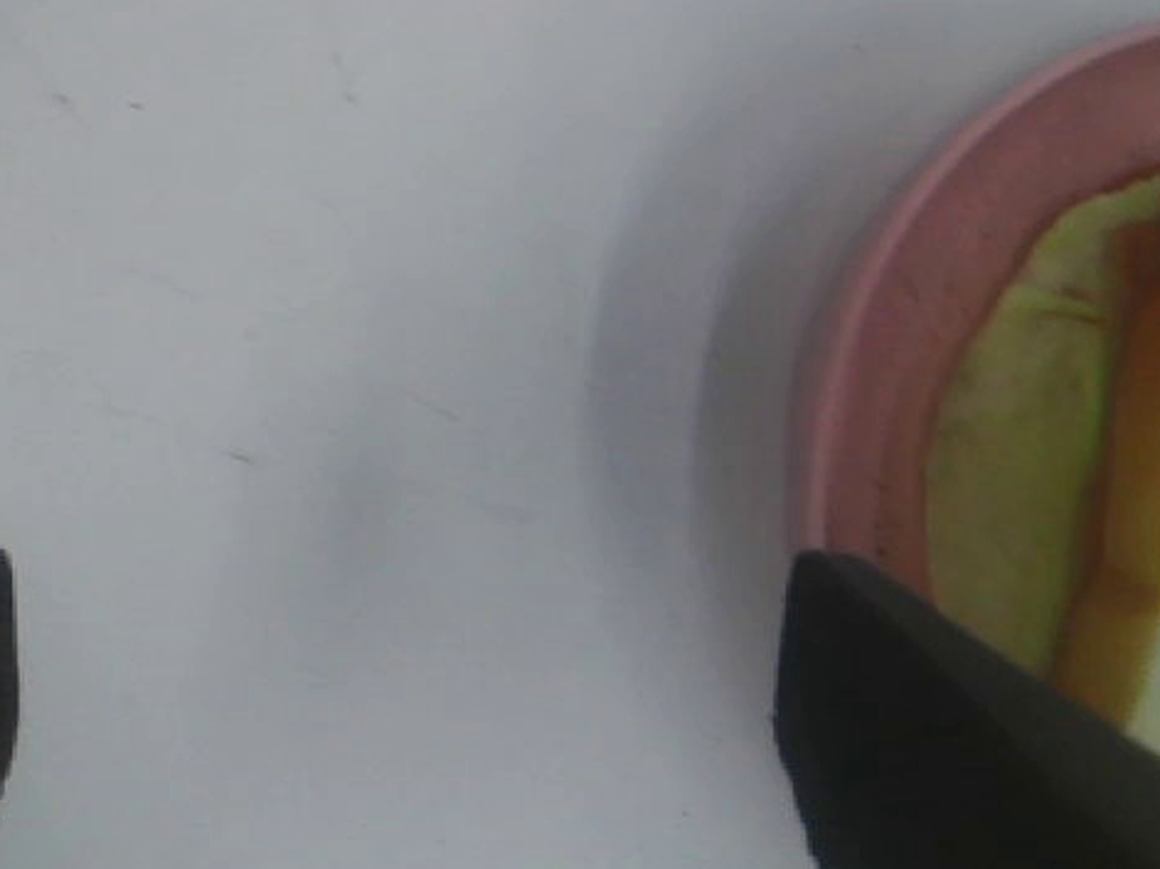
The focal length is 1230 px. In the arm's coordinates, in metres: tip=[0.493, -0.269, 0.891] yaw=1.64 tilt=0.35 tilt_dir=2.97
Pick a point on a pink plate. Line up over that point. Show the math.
Pink plate: pixel (1104, 119)
Where the gripper would land: (330, 449)
Gap right in the image ~ 0.164 m
Gap up in the image ~ 0.073 m
Image right, in the arm's axes = (cos(yaw), sin(yaw)) = (cos(1.64), sin(1.64)) = (-0.069, 0.998)
Image up, in the arm's axes = (-sin(yaw), cos(yaw)) = (-0.998, -0.069)
Move = gap right * image right + gap up * image up = 0.164 * (-0.069, 0.998) + 0.073 * (-0.998, -0.069) = (-0.084, 0.159) m
New position = tip + move = (0.493, -0.269) + (-0.084, 0.159) = (0.409, -0.110) m
Distance to move = sqrt((-0.084)**2 + 0.159**2) = 0.180 m
Already lined up (within 0.02 m)? 0.180 >= 0.02, so no
